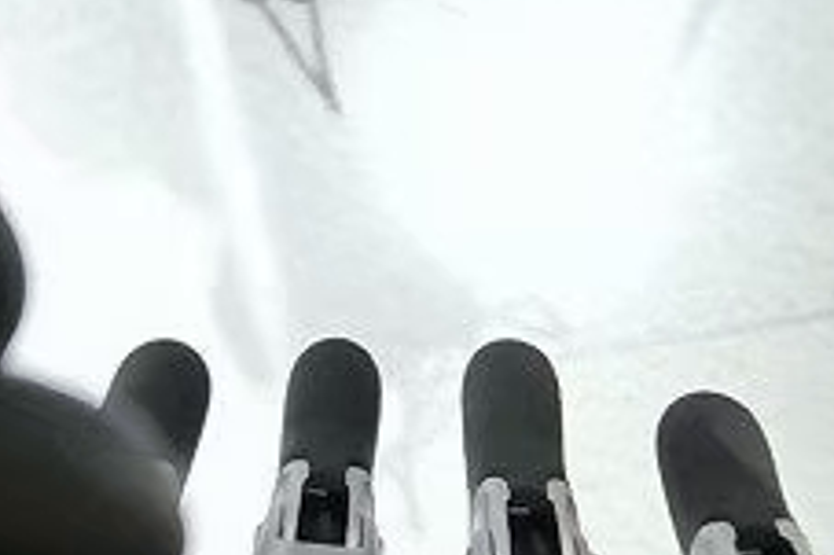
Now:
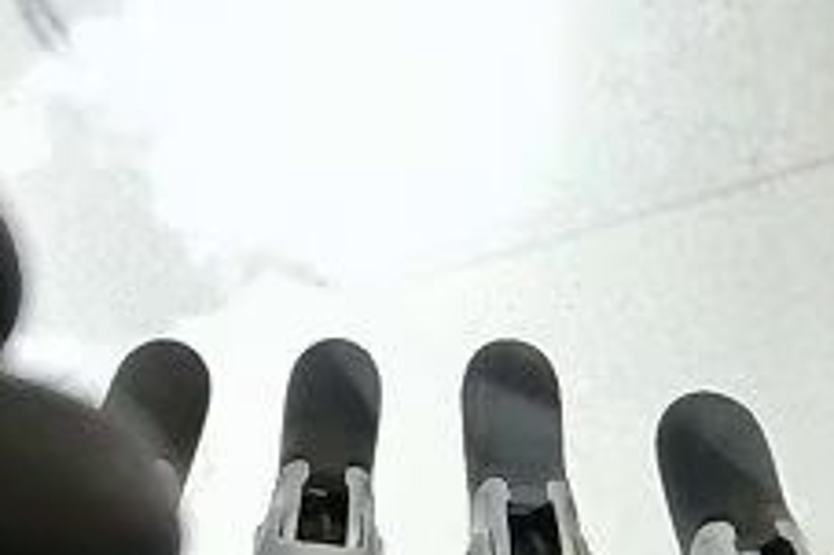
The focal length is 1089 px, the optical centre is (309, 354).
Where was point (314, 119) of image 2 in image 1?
[373, 213]
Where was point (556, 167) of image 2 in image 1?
[618, 280]
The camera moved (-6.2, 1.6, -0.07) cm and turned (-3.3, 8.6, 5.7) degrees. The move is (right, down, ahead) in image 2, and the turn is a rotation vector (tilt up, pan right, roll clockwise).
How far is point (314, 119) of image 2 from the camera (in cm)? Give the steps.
Match in image 1: (373, 213)
Lens distortion: small
Corrected for the turn = (373, 213) rotated by (3.3, -8.6, -5.7) degrees = (192, 151)
Parallax in x = 192 - 314 = -122 px
Pixels from centre = 192 - 309 = -117 px
Depth = (focal length * move right - pixels from centre * move ahead) / parallax = (1089 * (-6.2) - (-117) * (-0.07)) / (-122) = (-6751.8 - 8.19) / (-122) = -6759.99 / (-122) = 55.4 cm
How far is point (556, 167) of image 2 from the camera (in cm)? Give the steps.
Match in image 1: (618, 280)
Lens distortion: small
Corrected for the turn = (618, 280) rotated by (3.3, -8.6, -5.7) degrees = (437, 198)
Parallax in x = 437 - 556 = -119 px
Pixels from centre = 437 - 309 = 128 px
Depth = (focal length * move right - pixels from centre * move ahead) / parallax = (1089 * (-6.2) - 128 * (-0.07)) / (-119) = (-6751.8 - (-8.96)) / (-119) = -6742.84 / (-119) = 56.7 cm
